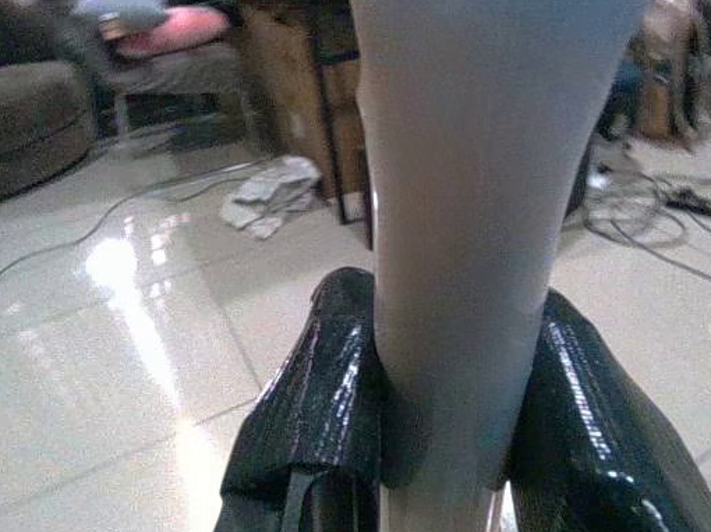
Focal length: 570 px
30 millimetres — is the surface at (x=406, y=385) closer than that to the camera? Nope
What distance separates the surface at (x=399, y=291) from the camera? 60 millimetres
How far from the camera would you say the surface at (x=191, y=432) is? 1048 millimetres
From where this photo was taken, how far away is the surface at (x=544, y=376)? 69 millimetres
